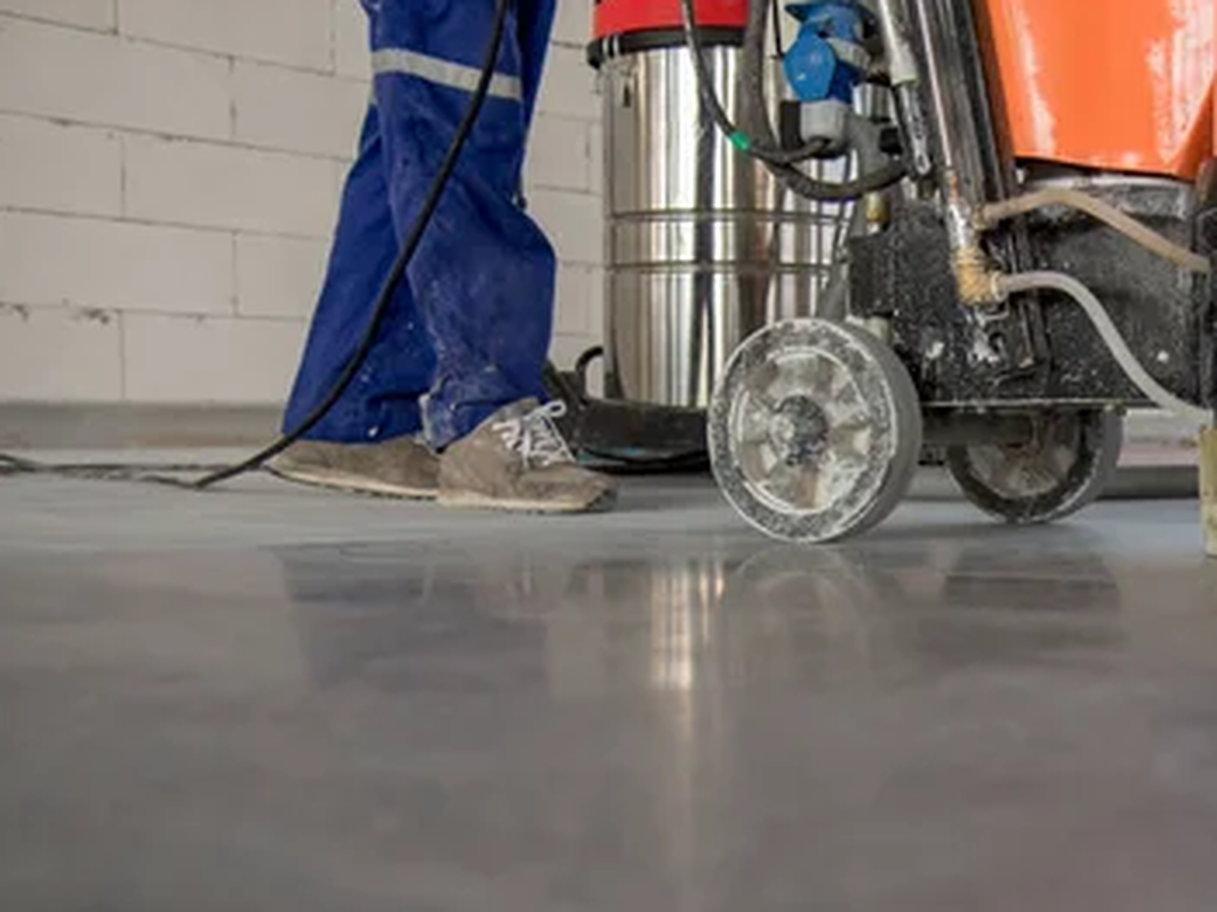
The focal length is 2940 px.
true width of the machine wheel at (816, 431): 24 centimeters
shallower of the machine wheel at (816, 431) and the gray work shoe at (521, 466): the machine wheel
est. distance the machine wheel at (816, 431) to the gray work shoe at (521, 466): 77 centimeters
